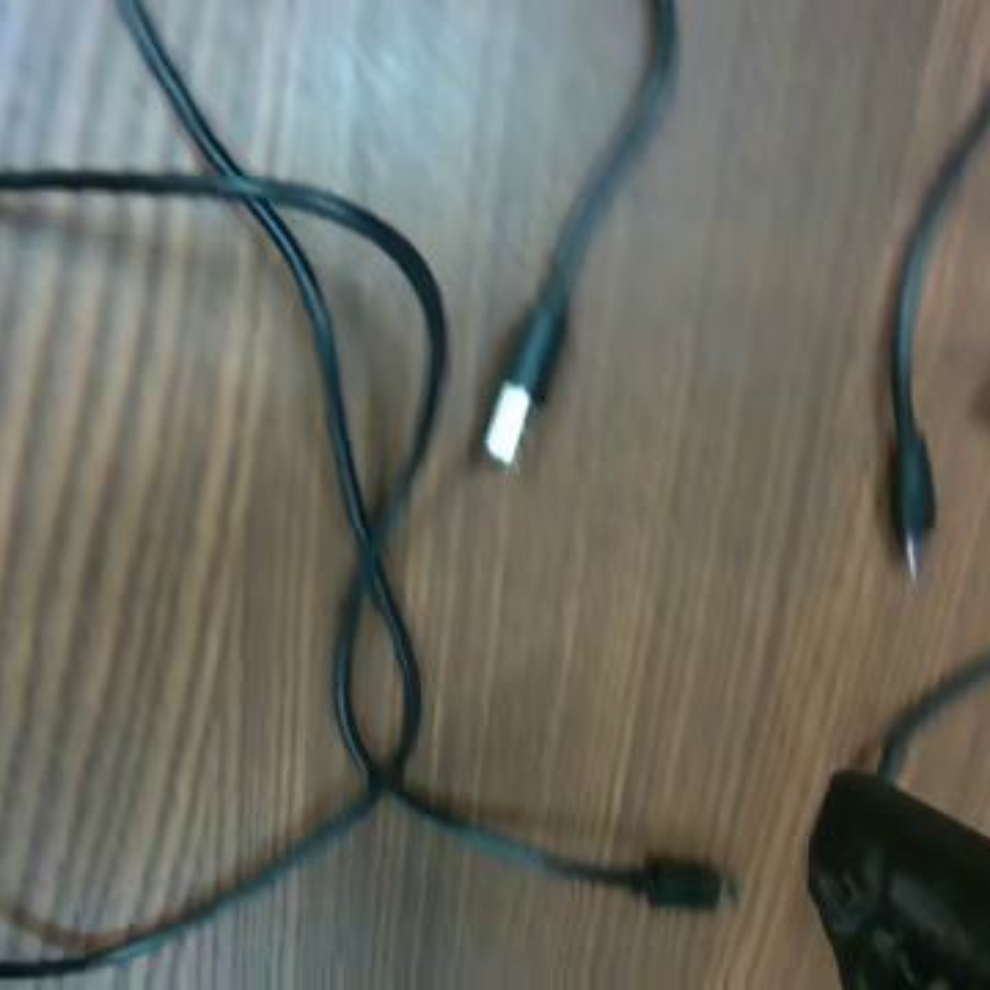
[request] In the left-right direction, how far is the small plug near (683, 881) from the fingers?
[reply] That's 7 centimetres right.
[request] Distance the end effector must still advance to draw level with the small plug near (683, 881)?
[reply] Roughly 7 centimetres.
